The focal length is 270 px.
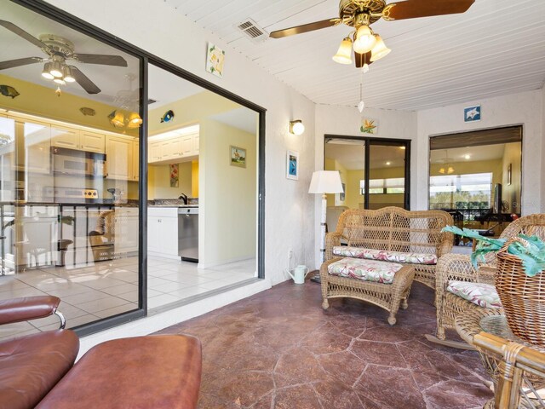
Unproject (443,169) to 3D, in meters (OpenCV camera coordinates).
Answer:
(3.04, -0.63, 4.81)

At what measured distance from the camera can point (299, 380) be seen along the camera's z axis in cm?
157

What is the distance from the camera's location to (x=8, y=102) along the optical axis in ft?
12.1

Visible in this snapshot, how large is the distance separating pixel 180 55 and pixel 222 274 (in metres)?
2.69

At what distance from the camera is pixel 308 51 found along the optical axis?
3068mm

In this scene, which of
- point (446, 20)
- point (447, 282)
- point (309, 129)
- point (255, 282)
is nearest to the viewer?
point (447, 282)

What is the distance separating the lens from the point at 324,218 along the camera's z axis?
4.02m

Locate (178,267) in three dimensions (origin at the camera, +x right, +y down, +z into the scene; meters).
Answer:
(-1.47, 0.99, 4.24)

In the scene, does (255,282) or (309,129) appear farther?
(309,129)

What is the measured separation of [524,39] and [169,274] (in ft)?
16.3

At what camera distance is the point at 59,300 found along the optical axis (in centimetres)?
121

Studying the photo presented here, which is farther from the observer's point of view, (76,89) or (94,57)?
(76,89)

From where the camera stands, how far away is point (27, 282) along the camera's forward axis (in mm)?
3180

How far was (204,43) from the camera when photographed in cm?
265

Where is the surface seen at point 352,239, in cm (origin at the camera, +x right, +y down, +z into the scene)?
(113, 49, 383)

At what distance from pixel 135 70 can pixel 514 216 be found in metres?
5.34

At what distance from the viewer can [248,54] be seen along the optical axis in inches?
123

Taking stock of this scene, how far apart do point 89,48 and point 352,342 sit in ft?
10.1

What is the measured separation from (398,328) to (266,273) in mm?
1632

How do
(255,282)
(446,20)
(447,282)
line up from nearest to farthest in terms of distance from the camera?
(447,282) → (446,20) → (255,282)

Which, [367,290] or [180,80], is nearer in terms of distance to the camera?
[367,290]

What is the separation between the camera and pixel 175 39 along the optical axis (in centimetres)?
237

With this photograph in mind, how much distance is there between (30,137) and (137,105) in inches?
123
